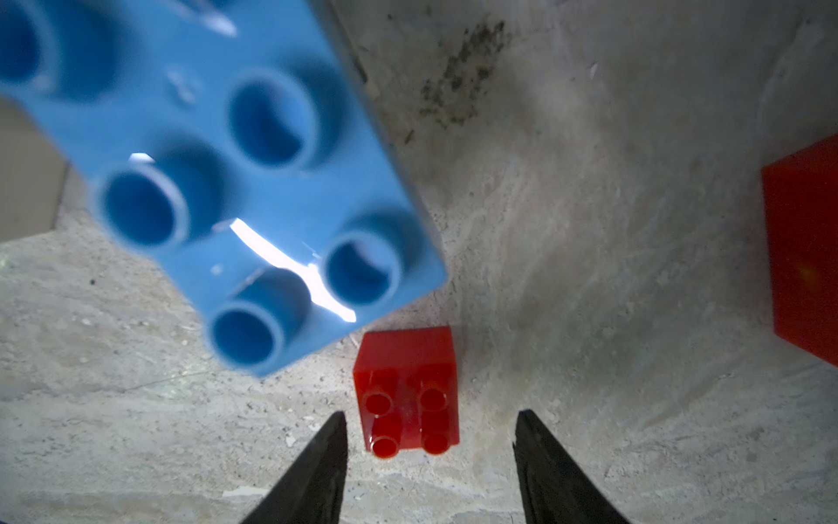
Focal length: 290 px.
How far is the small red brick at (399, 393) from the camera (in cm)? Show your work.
True span ≈ 3.0 cm
Opposite edges: (356, 397), (457, 389)
Span in the image = √((457 − 356)² + (397 − 389)²) = 101 px
Distance from the camera = focal length × true span / span in the image = 290 × 3.0 / 101 = 8.6 cm
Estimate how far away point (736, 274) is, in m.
0.102
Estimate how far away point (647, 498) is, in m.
0.137
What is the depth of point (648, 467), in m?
0.131
